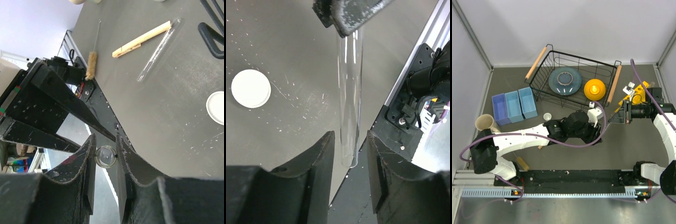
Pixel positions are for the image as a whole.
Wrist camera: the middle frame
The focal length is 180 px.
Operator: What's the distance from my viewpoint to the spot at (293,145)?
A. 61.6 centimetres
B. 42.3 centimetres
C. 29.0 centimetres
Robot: C
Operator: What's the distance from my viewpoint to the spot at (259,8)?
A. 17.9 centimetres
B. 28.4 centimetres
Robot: B
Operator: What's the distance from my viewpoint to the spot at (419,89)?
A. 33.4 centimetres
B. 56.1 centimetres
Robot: A
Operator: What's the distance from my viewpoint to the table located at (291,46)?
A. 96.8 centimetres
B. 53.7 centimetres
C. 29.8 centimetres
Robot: C
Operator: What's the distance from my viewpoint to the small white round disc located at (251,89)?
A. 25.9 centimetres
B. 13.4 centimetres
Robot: A
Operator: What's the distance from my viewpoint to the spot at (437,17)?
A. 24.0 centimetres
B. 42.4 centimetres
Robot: B
